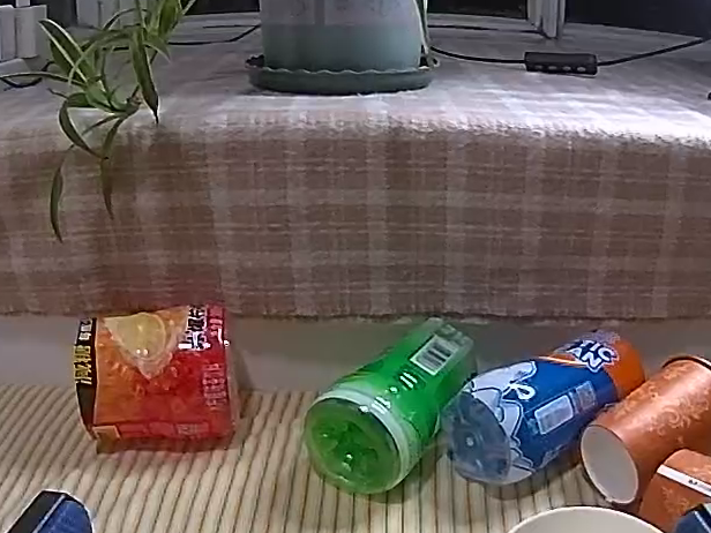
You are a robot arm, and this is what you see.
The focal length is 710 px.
If a tool must reach the blue-and-orange can near (540, 412) from the side not facing the red snack pack, is that right or left, from the camera's view?
a: right
b: left
a

If the robot finishes with the blue-and-orange can near (540, 412) and moves on to the green can near (390, 412), is its sideways motion in the image to the left or right?
a: left
b: right
a

To list the green can near (390, 412) ahead of the red snack pack when naming things across the image from one edge to the other, which edge, left or right, do you begin at?
a: left
b: right
b

